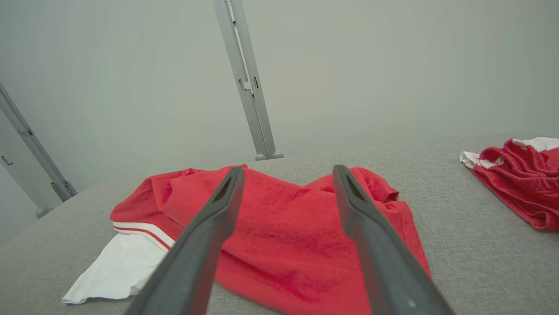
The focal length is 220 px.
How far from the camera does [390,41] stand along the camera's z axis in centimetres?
58.0

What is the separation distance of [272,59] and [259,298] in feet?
2.000

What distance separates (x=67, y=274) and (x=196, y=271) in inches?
14.29

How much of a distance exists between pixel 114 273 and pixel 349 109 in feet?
2.146

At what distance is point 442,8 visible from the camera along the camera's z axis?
0.528m

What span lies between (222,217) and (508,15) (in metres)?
0.818

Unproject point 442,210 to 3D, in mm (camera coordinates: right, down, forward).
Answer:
(190, 61, 255)

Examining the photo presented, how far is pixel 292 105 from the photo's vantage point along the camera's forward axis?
2.310 ft

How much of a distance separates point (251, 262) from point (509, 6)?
0.807m

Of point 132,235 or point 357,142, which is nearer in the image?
point 132,235

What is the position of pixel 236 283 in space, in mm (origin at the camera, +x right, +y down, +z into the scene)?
(-41, 121, 214)

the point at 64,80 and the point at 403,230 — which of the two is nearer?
the point at 403,230

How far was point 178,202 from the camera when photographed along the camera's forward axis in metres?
0.268

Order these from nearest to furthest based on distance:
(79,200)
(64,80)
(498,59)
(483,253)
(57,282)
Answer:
1. (483,253)
2. (57,282)
3. (79,200)
4. (498,59)
5. (64,80)

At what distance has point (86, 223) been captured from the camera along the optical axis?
389 mm

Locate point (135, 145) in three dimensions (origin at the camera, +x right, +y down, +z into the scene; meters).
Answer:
(-0.573, -0.048, 0.878)

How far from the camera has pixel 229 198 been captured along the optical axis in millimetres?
87

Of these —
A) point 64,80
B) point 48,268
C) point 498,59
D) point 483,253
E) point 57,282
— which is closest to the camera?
point 483,253

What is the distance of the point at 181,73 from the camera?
71.1 cm

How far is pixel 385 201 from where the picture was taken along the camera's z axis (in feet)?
0.863

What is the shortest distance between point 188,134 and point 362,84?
2.008 ft

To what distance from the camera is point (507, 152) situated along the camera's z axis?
0.277 metres
